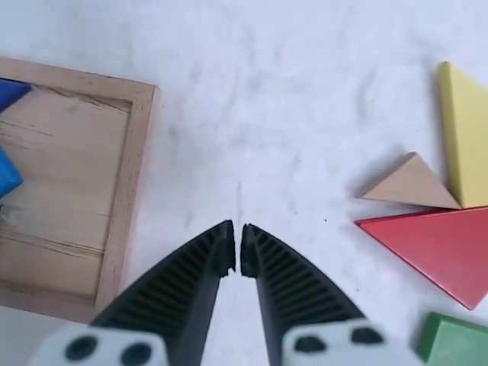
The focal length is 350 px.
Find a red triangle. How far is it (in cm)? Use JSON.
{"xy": [435, 243], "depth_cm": 15.8}
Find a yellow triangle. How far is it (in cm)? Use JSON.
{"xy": [465, 138], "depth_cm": 15.6}
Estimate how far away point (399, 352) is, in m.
0.072
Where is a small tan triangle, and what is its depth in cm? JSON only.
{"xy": [412, 187], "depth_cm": 15.6}
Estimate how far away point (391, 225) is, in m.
0.159
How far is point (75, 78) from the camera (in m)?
0.167
